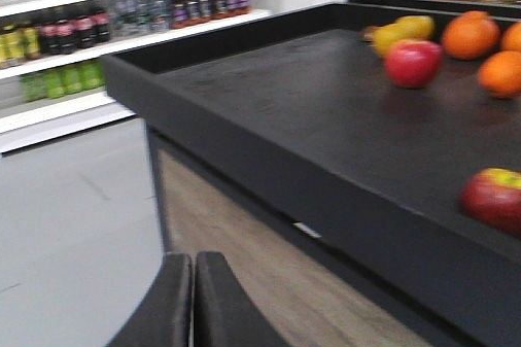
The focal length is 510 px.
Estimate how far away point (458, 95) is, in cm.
90.0
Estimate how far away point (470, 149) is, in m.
0.72
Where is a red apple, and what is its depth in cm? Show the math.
Position in the image: (412, 61)
Opposite edges: (413, 39), (413, 88)
Size in the image = 88 − 39 = 49 px
Physical size ≈ 8.7 cm
Depth = focal length × physical size ÷ size in the image = 510 × 8.7 ÷ 49 = 90.6 cm
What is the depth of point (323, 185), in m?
0.58
